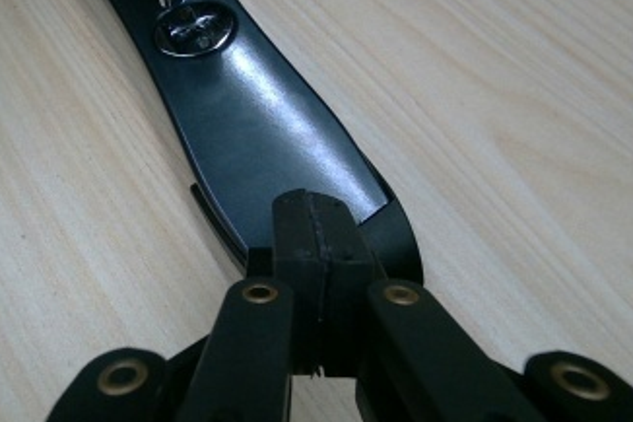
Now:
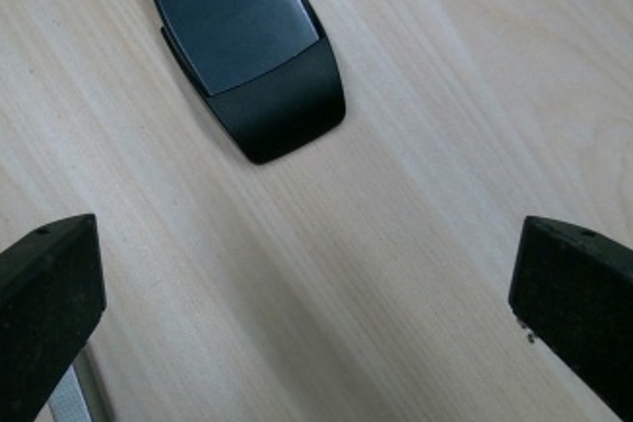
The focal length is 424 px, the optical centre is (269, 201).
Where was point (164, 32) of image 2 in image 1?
[196, 190]
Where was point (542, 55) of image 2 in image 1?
[623, 208]
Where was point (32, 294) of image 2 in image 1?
on the gripper
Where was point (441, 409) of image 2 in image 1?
out of view
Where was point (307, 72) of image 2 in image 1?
[377, 238]
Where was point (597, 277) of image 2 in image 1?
on the gripper
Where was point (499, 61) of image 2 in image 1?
[579, 215]
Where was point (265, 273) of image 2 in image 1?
out of view
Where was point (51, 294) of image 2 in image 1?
on the gripper
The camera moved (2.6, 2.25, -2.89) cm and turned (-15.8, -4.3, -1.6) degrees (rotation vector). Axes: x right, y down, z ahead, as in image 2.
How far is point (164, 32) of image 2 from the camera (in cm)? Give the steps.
Same point in image 1: (196, 190)
Lens distortion: small
With the camera's turn undone = (196, 190) rotated by (15.8, 4.3, 1.6) degrees = (228, 68)
Disparity in x = 228 - 164 = 64 px
Pixels from centre = 228 - 269 = -41 px
Depth = (focal length * move right - pixels from centre * move ahead) / disparity = (424 * 2.6 - (-41) * (-2.89)) / 64 = (1102.4 - 118.49) / 64 = 983.91 / 64 = 15.4 cm
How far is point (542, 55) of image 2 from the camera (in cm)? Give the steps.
Same point in image 1: (623, 208)
Lens distortion: small
With the camera's turn undone = (623, 208) rotated by (15.8, 4.3, 1.6) degrees = (695, 96)
Disparity in x = 695 - 542 = 153 px
Pixels from centre = 695 - 269 = 426 px
Depth = (focal length * move right - pixels from centre * move ahead) / disparity = (424 * 2.6 - 426 * (-2.89)) / 153 = (1102.4 - (-1231.14)) / 153 = 2333.54 / 153 = 15.3 cm
